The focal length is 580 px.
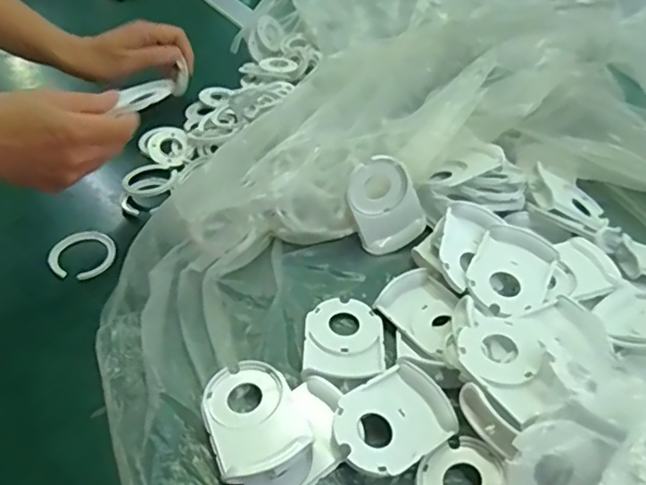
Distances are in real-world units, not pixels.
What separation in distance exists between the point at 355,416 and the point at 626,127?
0.375 meters

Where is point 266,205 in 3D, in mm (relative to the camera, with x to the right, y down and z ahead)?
(-46, -30, 468)

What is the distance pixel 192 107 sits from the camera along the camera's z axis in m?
0.644

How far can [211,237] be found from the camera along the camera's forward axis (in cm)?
48.8

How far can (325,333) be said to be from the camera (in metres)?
0.433

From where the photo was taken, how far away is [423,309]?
0.447 m

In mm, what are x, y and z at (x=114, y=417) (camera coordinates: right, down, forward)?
(-137, 115, 382)

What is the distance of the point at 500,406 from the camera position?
0.353m

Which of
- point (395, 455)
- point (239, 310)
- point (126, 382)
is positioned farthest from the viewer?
point (239, 310)

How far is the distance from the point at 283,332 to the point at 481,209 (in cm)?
18.9

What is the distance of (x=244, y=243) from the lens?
1.604 feet

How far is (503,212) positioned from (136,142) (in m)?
0.366

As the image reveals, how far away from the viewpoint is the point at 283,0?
2.357 ft

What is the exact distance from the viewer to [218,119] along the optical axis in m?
0.610

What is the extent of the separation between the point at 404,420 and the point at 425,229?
0.187 m

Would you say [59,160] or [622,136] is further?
[622,136]

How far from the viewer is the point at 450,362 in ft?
1.317

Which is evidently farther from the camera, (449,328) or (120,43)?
(120,43)

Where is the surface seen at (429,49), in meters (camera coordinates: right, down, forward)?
(0.110, -0.199, 0.597)

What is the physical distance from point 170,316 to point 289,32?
449 mm

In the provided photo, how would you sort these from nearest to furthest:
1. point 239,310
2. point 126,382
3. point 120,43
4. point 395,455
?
point 395,455
point 126,382
point 239,310
point 120,43

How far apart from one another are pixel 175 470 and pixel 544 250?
31.6 cm

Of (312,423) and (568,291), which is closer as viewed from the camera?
(312,423)
